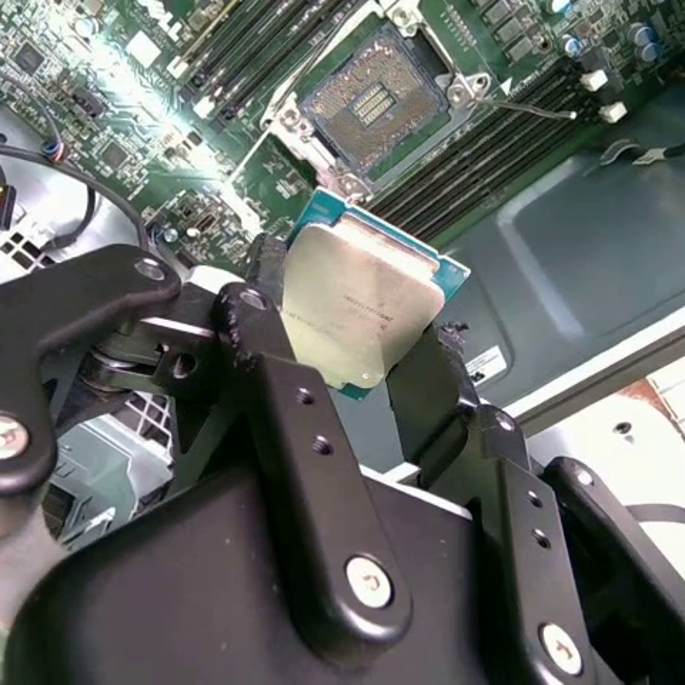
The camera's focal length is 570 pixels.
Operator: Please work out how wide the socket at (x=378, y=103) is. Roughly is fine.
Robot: About 6 centimeters.
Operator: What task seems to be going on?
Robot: Installing or removing a CPU
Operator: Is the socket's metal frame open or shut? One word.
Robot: Open
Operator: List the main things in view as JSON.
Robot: ["cpu", "motherboard", "cpu socket", "memory slots", "robot gripper", "cables", "computer case"]
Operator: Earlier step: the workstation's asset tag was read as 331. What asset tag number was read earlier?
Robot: The asset tag was read as 331.
